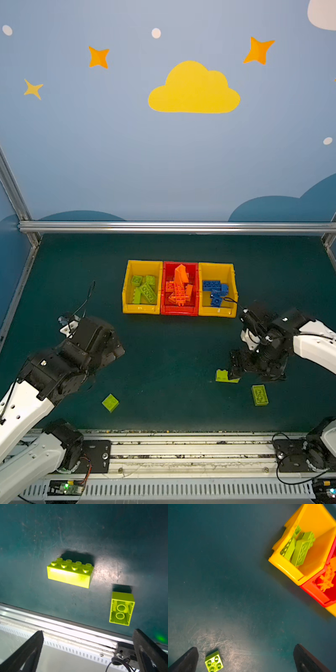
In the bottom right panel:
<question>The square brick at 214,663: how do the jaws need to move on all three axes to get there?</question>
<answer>2.6 in left, then 5.2 in down, then 2.4 in forward</answer>
